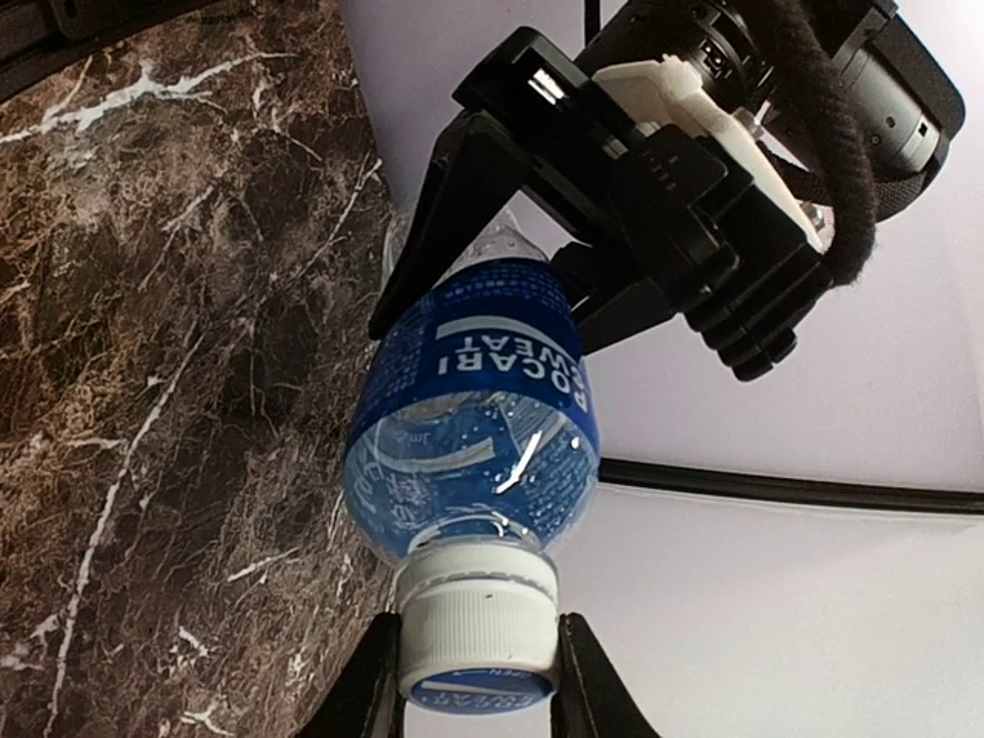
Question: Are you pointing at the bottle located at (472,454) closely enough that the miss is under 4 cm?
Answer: yes

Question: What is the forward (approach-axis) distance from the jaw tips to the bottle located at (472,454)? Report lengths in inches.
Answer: 0.9 in

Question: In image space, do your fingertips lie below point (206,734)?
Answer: no

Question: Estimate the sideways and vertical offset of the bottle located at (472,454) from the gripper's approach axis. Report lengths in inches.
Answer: 0.1 in to the left, 1.1 in up

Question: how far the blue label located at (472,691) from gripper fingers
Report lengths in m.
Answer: 0.014 m

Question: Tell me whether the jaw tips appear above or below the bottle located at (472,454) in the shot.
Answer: below

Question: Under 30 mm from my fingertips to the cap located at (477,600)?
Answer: yes

